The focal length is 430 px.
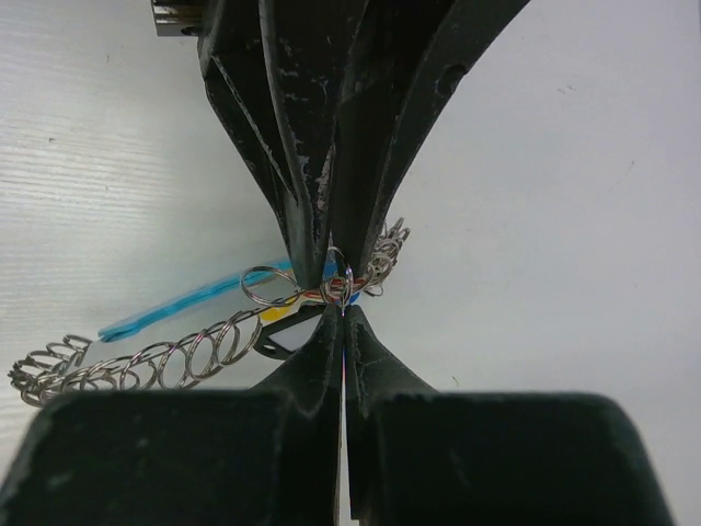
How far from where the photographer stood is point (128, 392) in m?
0.034

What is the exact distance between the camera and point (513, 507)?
0.094ft

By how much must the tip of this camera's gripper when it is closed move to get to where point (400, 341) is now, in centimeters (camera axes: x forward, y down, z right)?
(16.7, 4.0, 3.9)

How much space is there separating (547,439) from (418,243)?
0.301 m

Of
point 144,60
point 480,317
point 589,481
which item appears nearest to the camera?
point 589,481

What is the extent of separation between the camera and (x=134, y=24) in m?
0.251

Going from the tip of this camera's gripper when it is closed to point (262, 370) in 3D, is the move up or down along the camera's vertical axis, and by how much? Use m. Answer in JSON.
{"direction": "down", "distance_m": 0.051}

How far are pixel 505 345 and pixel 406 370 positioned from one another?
30.0 cm

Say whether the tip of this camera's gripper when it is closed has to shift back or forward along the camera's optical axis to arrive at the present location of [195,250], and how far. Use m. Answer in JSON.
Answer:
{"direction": "forward", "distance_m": 0.110}

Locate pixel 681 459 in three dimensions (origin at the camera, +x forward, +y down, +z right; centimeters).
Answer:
(45.4, 20.9, 35.5)

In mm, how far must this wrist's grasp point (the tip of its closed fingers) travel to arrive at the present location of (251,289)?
136

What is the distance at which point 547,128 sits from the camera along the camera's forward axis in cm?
39.6

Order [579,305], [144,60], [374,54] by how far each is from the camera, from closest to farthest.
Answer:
[374,54] < [144,60] < [579,305]

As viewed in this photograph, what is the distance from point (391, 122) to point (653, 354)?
47.4cm

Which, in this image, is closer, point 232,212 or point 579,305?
point 232,212

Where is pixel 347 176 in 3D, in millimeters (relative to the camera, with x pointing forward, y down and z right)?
(137, -28, -1)

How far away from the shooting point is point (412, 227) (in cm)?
32.6

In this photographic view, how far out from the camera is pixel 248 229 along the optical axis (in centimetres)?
27.3

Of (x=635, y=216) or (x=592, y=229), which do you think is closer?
(x=592, y=229)

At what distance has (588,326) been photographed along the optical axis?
1.325 ft

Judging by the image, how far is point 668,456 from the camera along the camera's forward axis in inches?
17.53

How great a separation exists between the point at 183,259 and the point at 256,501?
246 millimetres

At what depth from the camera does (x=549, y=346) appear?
0.381 m

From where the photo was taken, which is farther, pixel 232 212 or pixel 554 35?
pixel 554 35

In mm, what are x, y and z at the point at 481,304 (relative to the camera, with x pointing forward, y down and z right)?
(350, 32, 107)

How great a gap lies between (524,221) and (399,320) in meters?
0.153

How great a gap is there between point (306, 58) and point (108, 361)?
210 mm
